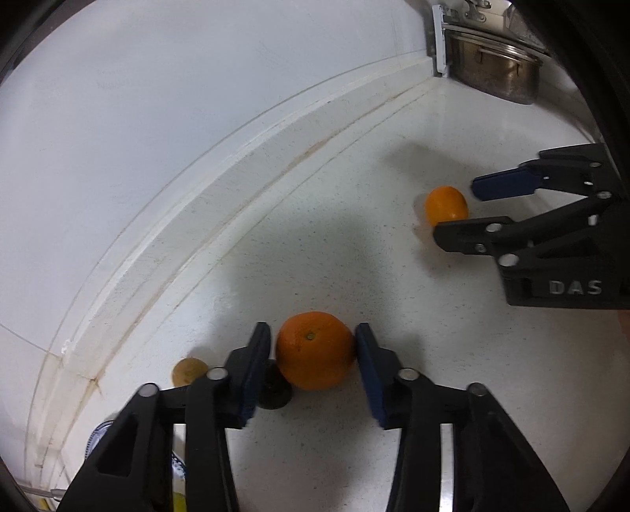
For my lab report, what is the width of the orange at (315, 354), in mm? No need to be exact.
approximately 37 mm

